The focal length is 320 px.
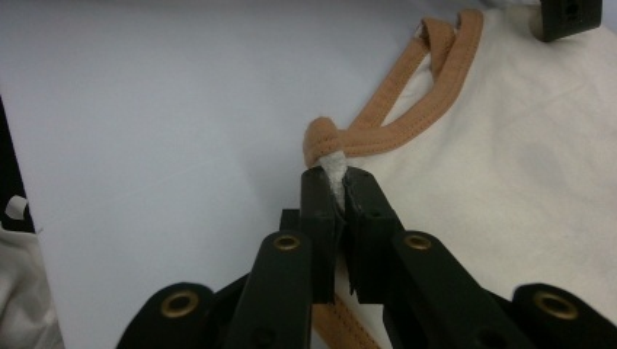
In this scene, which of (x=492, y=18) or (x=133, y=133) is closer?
(x=133, y=133)

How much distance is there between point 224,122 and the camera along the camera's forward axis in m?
0.139

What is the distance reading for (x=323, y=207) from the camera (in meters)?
0.082

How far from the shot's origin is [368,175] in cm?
9.8

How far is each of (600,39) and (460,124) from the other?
0.120 m

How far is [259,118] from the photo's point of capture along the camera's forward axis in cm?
14.2

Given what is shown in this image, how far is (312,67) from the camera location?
15.7 cm

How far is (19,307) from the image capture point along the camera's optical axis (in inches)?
5.99

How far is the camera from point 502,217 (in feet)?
0.444

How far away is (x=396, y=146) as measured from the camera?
0.137 m

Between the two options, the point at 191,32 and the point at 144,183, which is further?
the point at 191,32

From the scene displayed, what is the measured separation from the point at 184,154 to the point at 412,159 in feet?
0.318

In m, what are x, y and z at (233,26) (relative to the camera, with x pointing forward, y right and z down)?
(0.163, -0.038, -0.077)

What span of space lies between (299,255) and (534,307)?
4.4 centimetres

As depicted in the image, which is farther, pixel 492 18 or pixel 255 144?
pixel 492 18

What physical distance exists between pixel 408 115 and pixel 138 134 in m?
0.118

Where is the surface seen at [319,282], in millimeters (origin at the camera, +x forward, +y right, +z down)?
(79, 3, 27)
